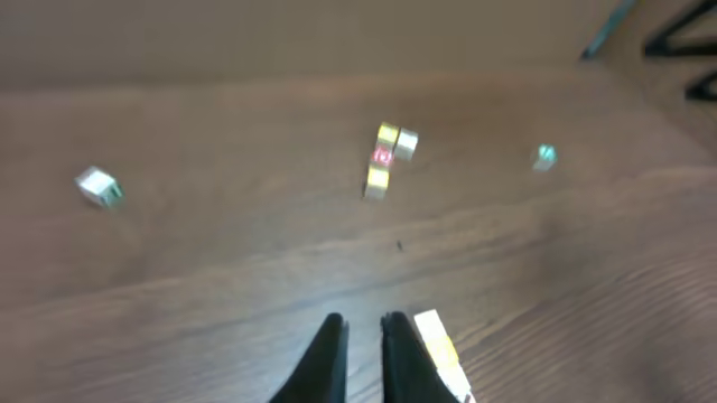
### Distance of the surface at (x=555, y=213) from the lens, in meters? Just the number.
0.604

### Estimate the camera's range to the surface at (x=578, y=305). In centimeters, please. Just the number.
50.6

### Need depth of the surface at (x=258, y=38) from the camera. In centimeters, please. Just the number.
62.6

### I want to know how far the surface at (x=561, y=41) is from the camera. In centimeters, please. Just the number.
87.6

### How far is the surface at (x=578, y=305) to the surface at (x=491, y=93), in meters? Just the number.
0.471

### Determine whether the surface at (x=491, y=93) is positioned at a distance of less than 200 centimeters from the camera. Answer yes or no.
yes

